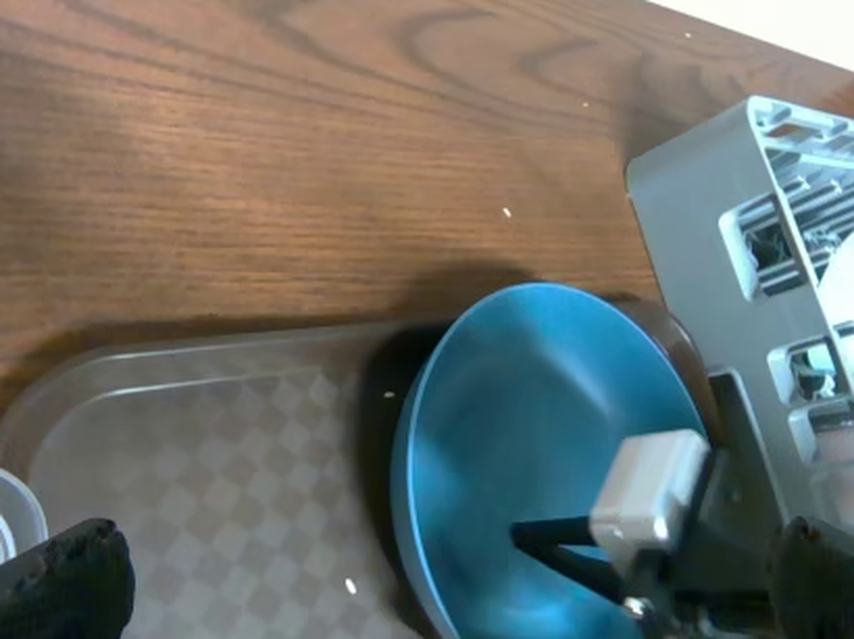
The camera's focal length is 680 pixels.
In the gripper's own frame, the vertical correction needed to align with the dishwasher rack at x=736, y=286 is 11 cm down.
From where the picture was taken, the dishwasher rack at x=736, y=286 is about 45 cm away.
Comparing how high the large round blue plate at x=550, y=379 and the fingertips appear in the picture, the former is higher.
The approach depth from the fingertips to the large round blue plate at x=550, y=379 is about 26 cm.
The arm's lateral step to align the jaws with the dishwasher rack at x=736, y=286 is 19 cm to the right.
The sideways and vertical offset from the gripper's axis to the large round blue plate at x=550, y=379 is 6 cm to the right and 13 cm down.
